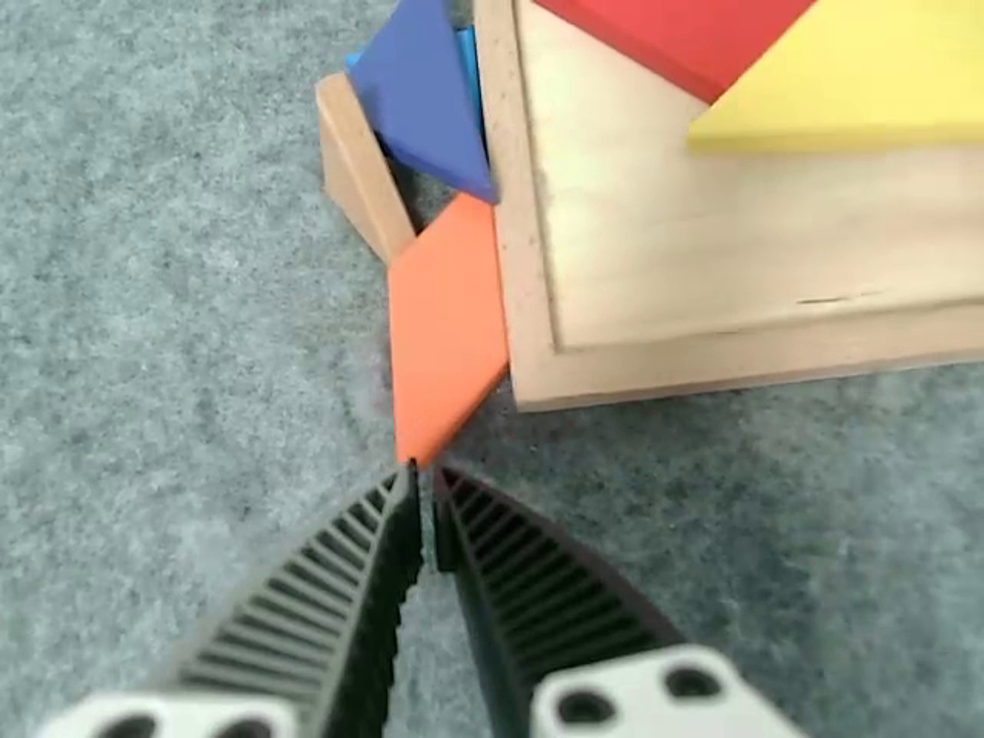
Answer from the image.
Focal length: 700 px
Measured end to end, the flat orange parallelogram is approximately 47 mm.
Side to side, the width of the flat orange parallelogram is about 23 mm.
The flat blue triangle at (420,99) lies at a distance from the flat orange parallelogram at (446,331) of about 52 mm.
